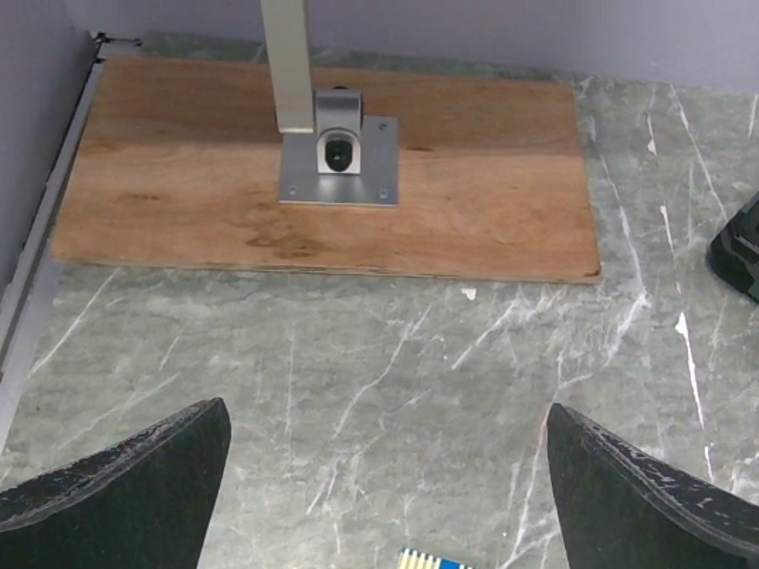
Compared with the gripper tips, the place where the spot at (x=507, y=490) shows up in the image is lower.
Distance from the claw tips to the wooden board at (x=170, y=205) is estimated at 0.418 m.
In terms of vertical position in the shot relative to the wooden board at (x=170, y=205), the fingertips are further down.
